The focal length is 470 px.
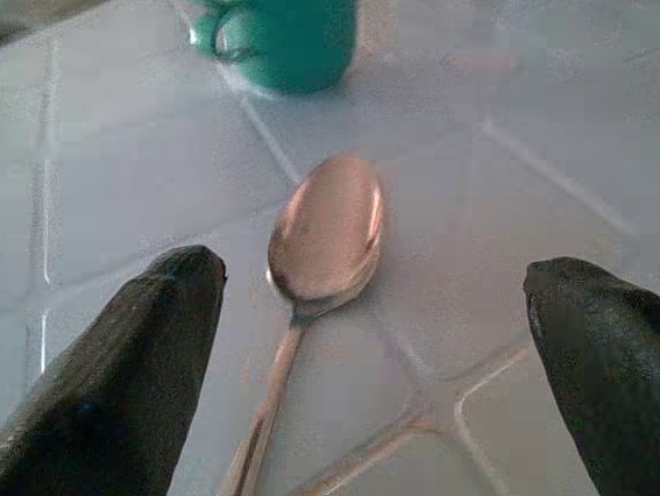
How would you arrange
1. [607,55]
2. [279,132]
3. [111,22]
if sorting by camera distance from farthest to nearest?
[111,22], [607,55], [279,132]

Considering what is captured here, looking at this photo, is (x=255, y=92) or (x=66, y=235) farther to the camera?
(x=255, y=92)

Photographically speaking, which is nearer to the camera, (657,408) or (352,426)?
(657,408)

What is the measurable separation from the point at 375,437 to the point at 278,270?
0.058 metres

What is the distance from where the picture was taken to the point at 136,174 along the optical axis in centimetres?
20.0

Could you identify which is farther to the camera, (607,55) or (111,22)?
(111,22)

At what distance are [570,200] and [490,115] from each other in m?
0.068

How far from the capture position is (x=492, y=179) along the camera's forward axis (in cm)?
19.2

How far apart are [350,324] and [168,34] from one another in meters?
0.280

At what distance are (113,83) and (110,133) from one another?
0.197 ft

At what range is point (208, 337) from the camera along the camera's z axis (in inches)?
3.59

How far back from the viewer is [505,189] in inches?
7.36

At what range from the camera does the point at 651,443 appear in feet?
0.211

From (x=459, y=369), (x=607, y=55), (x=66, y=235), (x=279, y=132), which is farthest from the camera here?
(x=607, y=55)

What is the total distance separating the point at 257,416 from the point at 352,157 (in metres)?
0.109

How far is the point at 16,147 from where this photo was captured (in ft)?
0.716

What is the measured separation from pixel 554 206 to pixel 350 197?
7.8 cm

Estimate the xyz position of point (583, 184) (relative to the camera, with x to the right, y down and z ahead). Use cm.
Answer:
(10.0, -2.5, 18.8)

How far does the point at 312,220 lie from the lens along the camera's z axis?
0.162 m

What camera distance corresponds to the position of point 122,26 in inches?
13.53

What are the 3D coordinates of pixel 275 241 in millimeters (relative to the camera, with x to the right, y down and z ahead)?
(-18, -2, 157)

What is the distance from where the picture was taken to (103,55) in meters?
0.301

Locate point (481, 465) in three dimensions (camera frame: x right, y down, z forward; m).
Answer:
(0.035, 0.050, 0.110)
